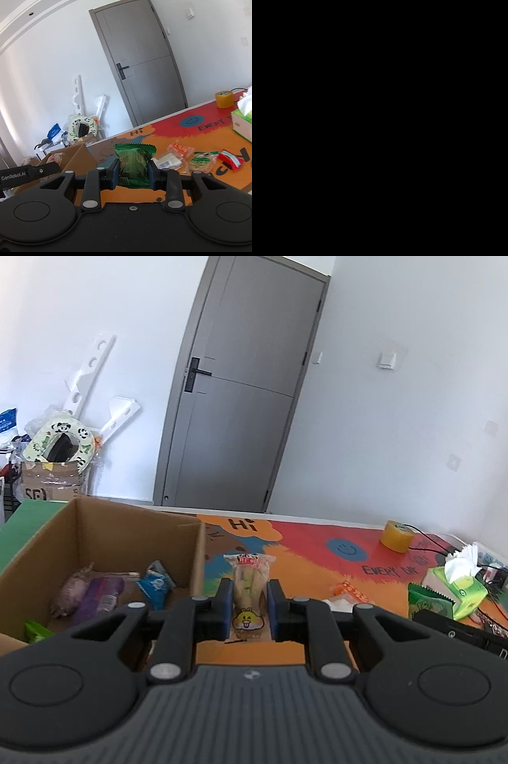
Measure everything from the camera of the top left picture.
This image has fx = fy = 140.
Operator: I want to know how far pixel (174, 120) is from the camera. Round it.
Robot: 0.5 meters
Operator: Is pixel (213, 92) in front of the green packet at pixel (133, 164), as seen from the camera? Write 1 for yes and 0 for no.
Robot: 0
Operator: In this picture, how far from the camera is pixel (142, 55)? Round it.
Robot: 1.8 meters
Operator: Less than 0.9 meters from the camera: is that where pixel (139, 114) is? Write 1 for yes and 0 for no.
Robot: 0
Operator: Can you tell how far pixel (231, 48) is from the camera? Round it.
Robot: 0.7 meters
